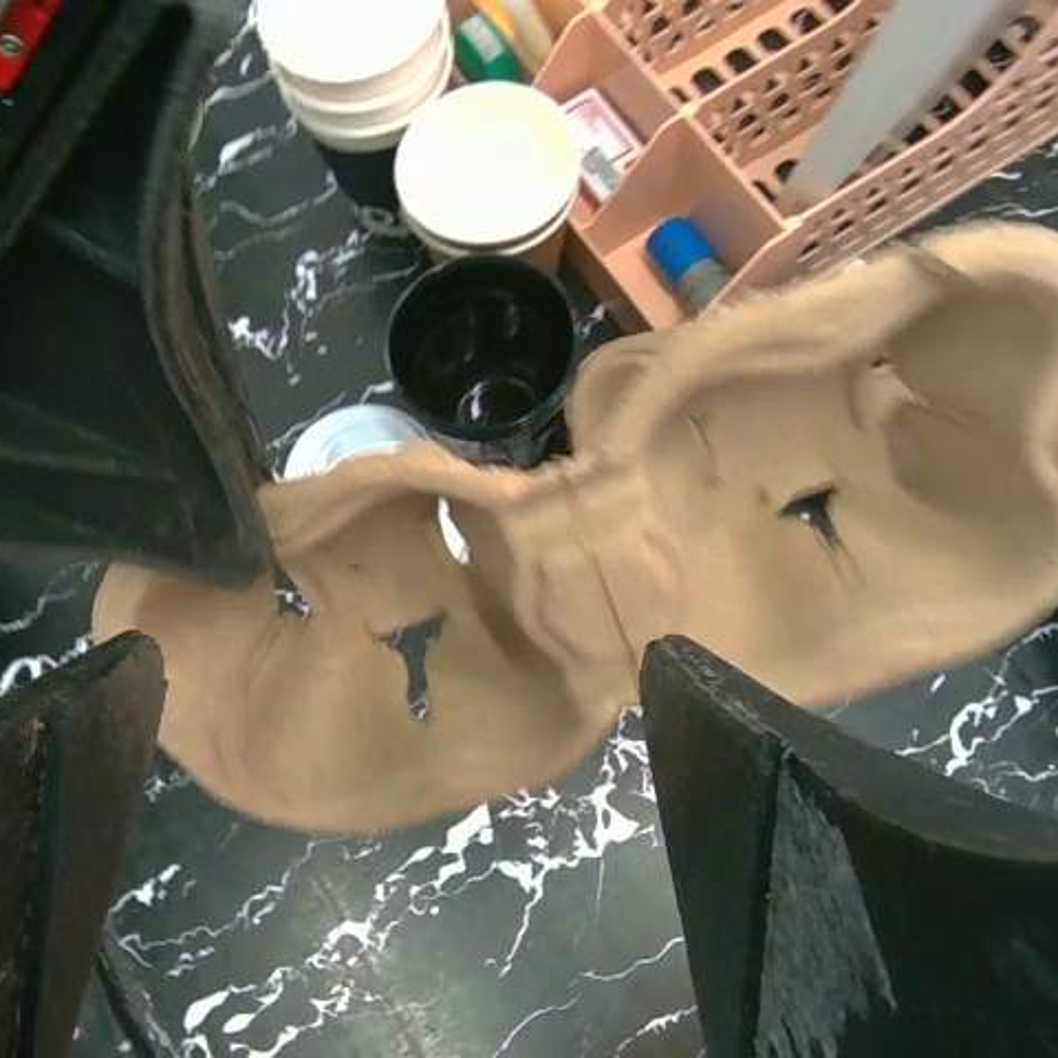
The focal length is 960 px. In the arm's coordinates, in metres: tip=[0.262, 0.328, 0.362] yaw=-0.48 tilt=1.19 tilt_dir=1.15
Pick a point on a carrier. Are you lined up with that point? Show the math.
Carrier: at (832, 441)
Spot straight below the gripper: (460, 724)
Offset right in the picture: about 0.088 m
Offset up in the picture: about 0.056 m
Picture right, in the arm's axes = (cos(yaw), sin(yaw)) = (cos(-0.48), sin(-0.48)) = (0.887, -0.462)
Picture up, in the arm's axes = (-sin(yaw), cos(yaw)) = (0.462, 0.887)
Move = offset right * picture right + offset up * picture up = 0.088 * (0.887, -0.462) + 0.056 * (0.462, 0.887) = (0.104, 0.009) m
Target = tip + move = (0.262, 0.328) + (0.104, 0.009) = (0.366, 0.337) m
Distance to move = sqrt(0.104^2 + 0.009^2) = 0.104 m
Lined up (within 0.02 m)? 0.104 >= 0.02, so no
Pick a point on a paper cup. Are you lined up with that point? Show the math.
Paper cup: at (486, 173)
Spot straight below the gripper: (460, 724)
Offset right in the picture: about 0.002 m
Offset up in the picture: about 0.274 m
Picture right, in the arm's axes = (cos(yaw), sin(yaw)) = (cos(-0.48), sin(-0.48)) = (0.887, -0.462)
Picture up, in the arm's axes = (-sin(yaw), cos(yaw)) = (0.462, 0.887)
Move = offset right * picture right + offset up * picture up = 0.002 * (0.887, -0.462) + 0.274 * (0.462, 0.887) = (0.128, 0.242) m
Target = tip + move = (0.262, 0.328) + (0.128, 0.242) = (0.390, 0.570) m
Distance to move = sqrt(0.128^2 + 0.242^2) = 0.274 m
Lined up (within 0.02 m)? 0.274 >= 0.02, so no
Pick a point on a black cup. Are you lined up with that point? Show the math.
Black cup: at (477, 340)
Spot straight below the gripper: (460, 724)
Offset right in the picture: about -0.009 m
Offset up in the picture: about 0.217 m
Picture right, in the arm's axes = (cos(yaw), sin(yaw)) = (cos(-0.48), sin(-0.48)) = (0.887, -0.462)
Picture up, in the arm's axes = (-sin(yaw), cos(yaw)) = (0.462, 0.887)
Move = offset right * picture right + offset up * picture up = -0.009 * (0.887, -0.462) + 0.217 * (0.462, 0.887) = (0.092, 0.197) m
Target = tip + move = (0.262, 0.328) + (0.092, 0.197) = (0.354, 0.525) m
Distance to move = sqrt(0.092^2 + 0.197^2) = 0.217 m
Lined up (within 0.02 m)? 0.217 >= 0.02, so no
